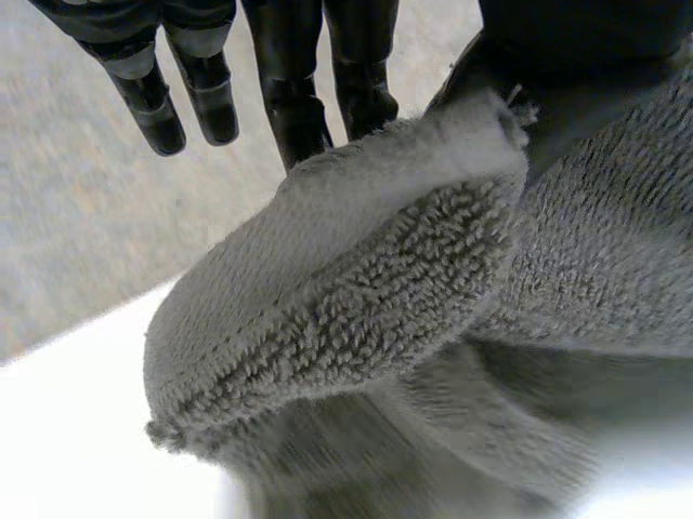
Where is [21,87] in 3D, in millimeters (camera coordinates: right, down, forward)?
(-389, -210, 502)

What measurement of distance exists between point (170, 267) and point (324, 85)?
1.198ft

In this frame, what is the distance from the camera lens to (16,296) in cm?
55.2

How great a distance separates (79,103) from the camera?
53.0 centimetres

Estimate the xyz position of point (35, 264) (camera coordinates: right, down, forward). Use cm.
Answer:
(-40.9, 0.2, 55.1)

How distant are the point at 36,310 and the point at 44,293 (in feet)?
0.086

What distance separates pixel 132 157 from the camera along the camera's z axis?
0.571 m

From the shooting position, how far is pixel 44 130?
522 millimetres

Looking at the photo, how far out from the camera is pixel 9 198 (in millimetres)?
523

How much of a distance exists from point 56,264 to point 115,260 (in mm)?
70

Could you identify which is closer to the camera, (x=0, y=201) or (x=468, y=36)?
(x=0, y=201)

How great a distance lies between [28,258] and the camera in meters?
0.547

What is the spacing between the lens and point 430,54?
73.2 centimetres

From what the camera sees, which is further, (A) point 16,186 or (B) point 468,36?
(B) point 468,36

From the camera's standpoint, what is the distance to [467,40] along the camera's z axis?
0.758m

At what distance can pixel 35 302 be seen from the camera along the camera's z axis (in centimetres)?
56.1

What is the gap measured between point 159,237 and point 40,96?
0.716 feet

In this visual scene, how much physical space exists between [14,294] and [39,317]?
4.2 centimetres

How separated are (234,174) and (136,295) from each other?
0.226 meters

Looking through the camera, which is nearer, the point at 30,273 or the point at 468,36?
the point at 30,273

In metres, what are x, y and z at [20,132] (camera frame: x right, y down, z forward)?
(-0.398, -0.159, 0.512)
